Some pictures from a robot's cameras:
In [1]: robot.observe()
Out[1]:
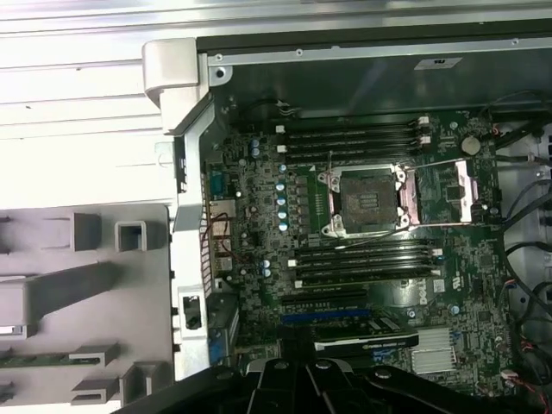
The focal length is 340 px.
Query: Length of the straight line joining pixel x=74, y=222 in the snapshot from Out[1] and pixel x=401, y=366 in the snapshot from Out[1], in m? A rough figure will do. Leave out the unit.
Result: 0.36
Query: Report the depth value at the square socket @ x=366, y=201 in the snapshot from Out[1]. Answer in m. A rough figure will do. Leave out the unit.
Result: 0.36
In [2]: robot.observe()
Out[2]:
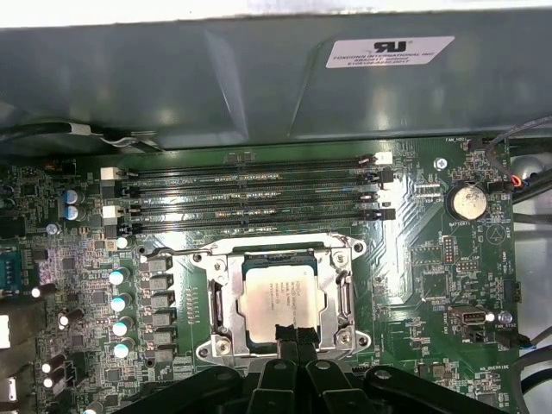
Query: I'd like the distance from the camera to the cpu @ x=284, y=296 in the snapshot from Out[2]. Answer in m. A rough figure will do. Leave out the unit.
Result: 0.20
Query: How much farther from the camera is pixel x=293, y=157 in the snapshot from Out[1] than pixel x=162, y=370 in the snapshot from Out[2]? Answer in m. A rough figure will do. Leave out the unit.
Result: 0.16
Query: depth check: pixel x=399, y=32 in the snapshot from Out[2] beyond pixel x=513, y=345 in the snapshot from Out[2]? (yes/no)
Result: No
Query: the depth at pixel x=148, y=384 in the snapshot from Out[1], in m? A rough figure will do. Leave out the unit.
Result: 0.33
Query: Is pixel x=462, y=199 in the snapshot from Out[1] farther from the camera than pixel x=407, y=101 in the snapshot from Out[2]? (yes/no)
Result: Yes
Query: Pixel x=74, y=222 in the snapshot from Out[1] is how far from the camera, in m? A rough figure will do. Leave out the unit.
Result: 0.33
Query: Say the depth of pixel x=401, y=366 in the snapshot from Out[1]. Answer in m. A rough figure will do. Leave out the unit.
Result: 0.35
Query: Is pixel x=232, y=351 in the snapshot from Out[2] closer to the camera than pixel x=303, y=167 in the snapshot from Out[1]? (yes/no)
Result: Yes
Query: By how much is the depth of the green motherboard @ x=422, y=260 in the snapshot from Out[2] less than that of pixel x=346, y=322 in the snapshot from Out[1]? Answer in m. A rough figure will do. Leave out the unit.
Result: 0.12
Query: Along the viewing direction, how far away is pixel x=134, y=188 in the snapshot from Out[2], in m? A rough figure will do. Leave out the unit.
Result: 0.19
